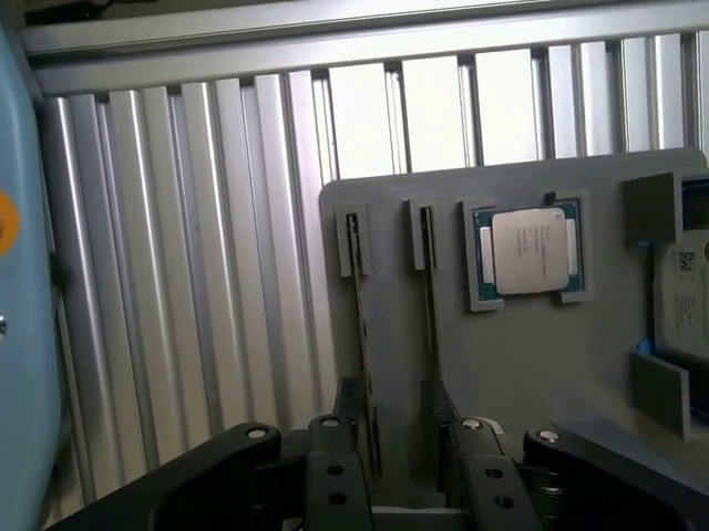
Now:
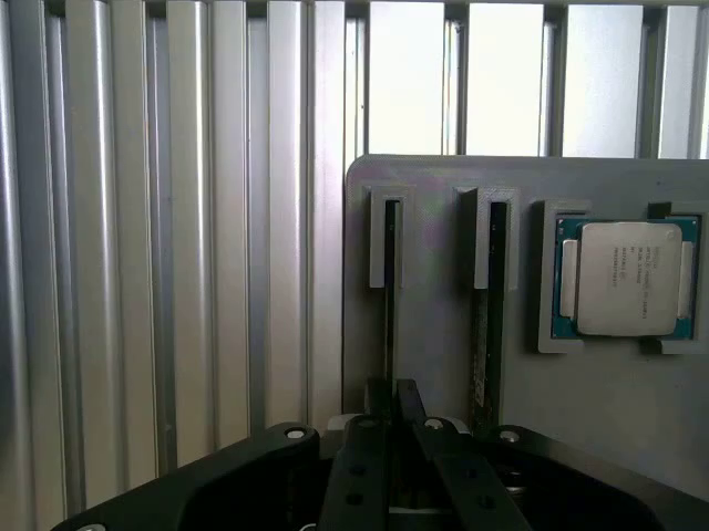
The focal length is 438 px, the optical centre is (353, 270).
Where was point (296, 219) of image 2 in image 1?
[290, 232]
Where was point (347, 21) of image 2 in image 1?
[314, 82]
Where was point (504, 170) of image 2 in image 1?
[436, 181]
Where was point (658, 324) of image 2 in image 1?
[556, 281]
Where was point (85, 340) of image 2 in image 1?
[148, 335]
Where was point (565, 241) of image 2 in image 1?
[481, 228]
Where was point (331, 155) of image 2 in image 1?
[313, 182]
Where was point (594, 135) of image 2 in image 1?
[503, 146]
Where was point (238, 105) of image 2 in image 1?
[240, 153]
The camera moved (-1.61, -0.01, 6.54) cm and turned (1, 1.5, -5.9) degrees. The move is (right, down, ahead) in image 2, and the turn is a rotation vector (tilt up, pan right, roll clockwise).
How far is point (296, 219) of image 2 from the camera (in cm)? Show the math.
Match in image 1: (290, 232)
Lens distortion: small
Corrected for the turn = (290, 232) rotated by (-1, -1.5, 5.9) degrees = (282, 233)
Shift in x = 282 - 296 = -14 px
Pixels from centre = 282 - 353 = -71 px
Depth = (focal length * move right - pixels from centre * move ahead) / shift = (438 * (-1.61) - (-71) * 6.54) / (-14) = (-705.18 - (-464.34)) / (-14) = -240.84 / (-14) = 17.2 cm
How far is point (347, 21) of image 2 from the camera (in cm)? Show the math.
Match in image 1: (314, 82)
Lens distortion: small
Corrected for the turn = (314, 82) rotated by (-1, -1.5, 5.9) degrees = (322, 87)
Shift in y = 87 - 21 = 66 px
Pixels from centre = 87 - 270 = -183 px
Depth = (focal length * move down - pixels from centre * move ahead) / shift = (438 * (-0.01) - (-183) * 6.54) / 66 = (-4.38 - (-1196.82)) / 66 = 1192.44 / 66 = 18.1 cm
